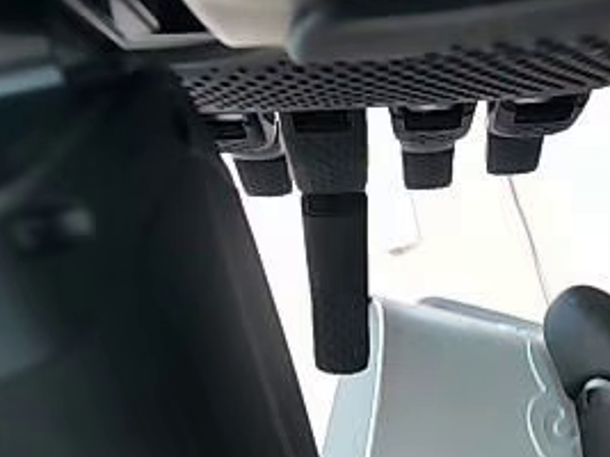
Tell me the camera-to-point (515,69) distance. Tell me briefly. 75 millimeters.
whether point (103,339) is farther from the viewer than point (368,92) no
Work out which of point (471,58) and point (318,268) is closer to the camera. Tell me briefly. Point (471,58) is closer.
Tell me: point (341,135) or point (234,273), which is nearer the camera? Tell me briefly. Point (234,273) is nearer.
